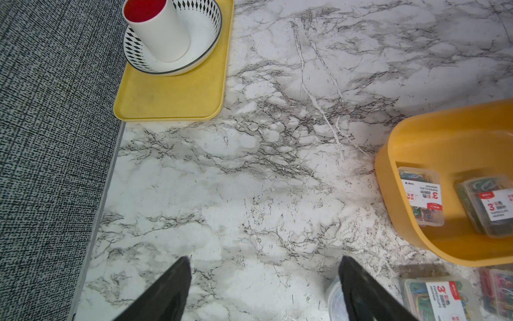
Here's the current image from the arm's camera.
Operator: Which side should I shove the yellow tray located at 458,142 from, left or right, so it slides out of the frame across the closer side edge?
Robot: left
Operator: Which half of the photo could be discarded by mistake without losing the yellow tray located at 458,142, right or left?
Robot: left
